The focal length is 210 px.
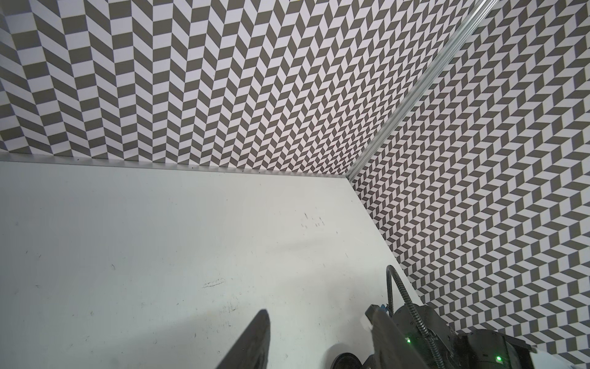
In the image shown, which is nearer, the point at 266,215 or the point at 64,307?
the point at 64,307

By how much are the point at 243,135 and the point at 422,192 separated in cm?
61.0

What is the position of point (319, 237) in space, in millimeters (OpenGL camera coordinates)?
(34, -122, -634)

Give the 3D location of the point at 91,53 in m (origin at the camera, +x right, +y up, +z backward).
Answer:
(-0.339, 0.208, -0.323)

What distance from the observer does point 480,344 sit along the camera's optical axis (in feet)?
0.922

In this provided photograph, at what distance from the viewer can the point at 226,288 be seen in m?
0.415

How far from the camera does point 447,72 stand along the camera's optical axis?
0.647 m

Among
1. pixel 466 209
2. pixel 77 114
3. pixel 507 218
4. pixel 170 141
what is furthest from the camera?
pixel 466 209

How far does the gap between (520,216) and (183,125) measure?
86.4 centimetres

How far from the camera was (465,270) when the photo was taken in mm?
641

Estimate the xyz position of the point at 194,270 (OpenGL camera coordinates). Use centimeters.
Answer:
(-22.2, -13.9, -40.4)

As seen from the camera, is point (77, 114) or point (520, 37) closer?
point (77, 114)

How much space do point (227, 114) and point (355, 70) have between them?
353mm

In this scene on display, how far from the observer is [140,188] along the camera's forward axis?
0.453 meters

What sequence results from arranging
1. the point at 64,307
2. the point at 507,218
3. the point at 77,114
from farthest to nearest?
the point at 507,218 > the point at 77,114 > the point at 64,307

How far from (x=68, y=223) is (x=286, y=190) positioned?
1.570 ft

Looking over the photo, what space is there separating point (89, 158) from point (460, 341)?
749mm

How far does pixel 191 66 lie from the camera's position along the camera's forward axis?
1.282 ft

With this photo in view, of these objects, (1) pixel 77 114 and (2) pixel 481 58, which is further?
(2) pixel 481 58

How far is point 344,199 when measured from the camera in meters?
0.838

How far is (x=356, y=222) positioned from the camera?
2.603ft

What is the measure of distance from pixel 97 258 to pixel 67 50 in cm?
30.3

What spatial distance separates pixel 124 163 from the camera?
0.469m
